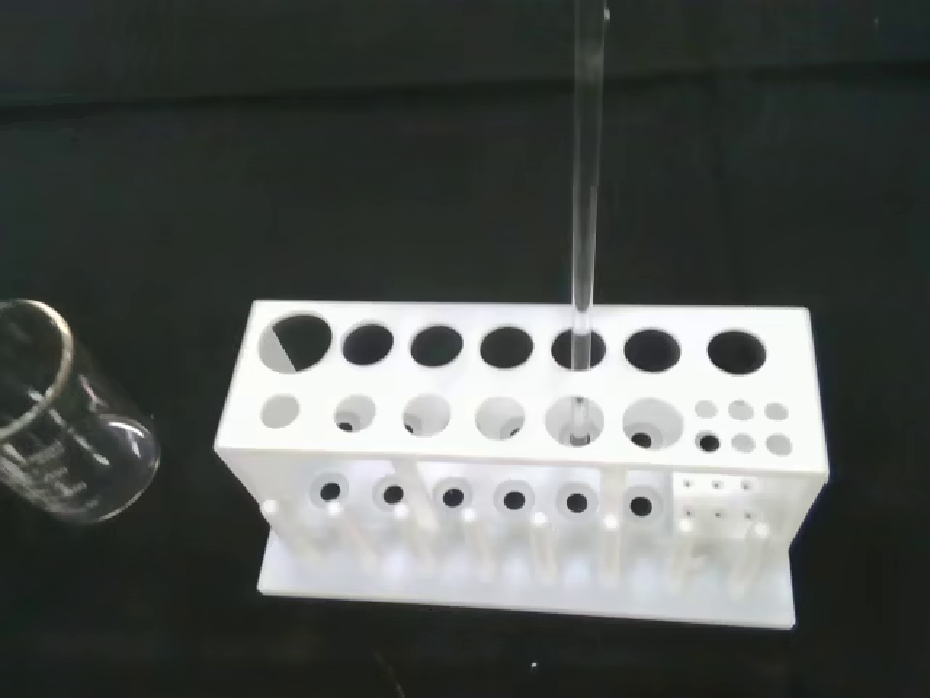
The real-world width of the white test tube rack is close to 130 mm.
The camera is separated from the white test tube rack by 358 mm.
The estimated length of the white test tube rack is 226 mm.
